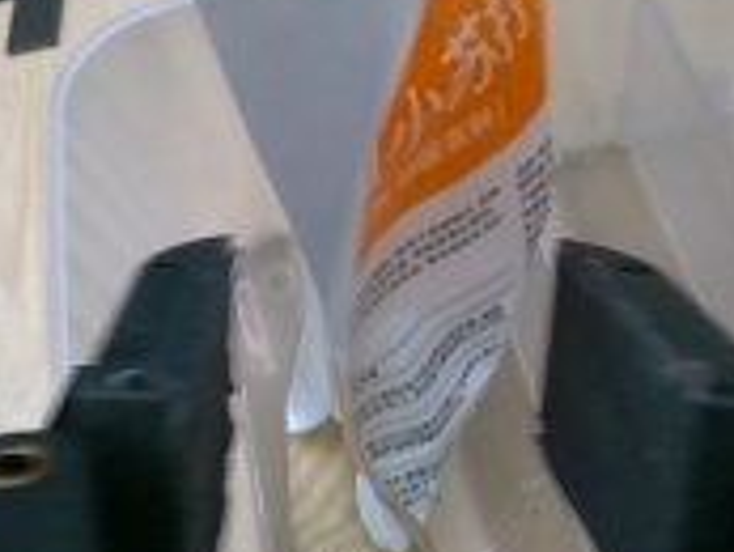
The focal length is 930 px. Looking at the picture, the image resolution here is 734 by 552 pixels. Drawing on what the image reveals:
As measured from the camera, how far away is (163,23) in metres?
0.209

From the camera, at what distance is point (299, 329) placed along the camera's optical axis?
10.68 inches

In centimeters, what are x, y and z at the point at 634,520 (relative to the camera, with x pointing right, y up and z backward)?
(2.4, -2.2, -8.5)

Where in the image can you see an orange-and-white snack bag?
[443, 95]

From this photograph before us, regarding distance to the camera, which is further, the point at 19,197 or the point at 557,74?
the point at 19,197

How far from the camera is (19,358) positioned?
0.284 meters

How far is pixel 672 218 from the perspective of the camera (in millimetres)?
266

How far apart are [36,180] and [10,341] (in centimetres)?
6.4

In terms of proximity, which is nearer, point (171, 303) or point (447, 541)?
point (171, 303)

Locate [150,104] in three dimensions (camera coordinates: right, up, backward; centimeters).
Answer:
(-5.3, 4.2, -21.9)

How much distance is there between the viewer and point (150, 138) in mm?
224

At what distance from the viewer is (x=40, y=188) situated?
318 mm

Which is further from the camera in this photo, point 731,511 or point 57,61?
point 57,61

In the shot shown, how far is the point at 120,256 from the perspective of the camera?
0.211 metres

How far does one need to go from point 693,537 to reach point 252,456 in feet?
0.608

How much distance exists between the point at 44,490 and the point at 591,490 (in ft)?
0.176

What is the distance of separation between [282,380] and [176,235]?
52mm

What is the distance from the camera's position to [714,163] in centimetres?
24.2
